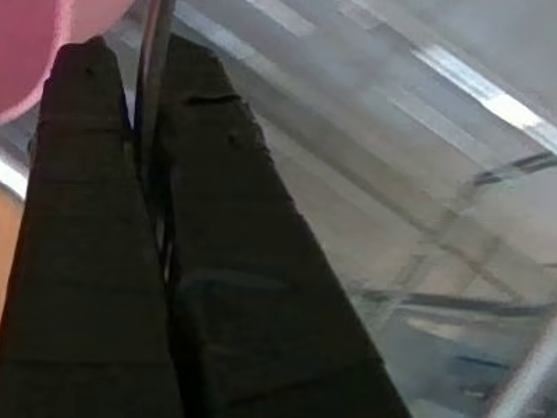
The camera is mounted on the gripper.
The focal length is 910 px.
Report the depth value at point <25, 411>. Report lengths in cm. Point <25, 411> sits about 7.3 centimeters away.
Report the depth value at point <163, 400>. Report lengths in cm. I'd say 7.7 centimeters.
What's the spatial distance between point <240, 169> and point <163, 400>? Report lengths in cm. 3.7 centimeters
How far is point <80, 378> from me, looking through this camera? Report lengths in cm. 7.8 centimeters.
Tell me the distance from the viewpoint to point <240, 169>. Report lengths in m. I'd estimate 0.107 meters.
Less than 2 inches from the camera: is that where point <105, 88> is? no
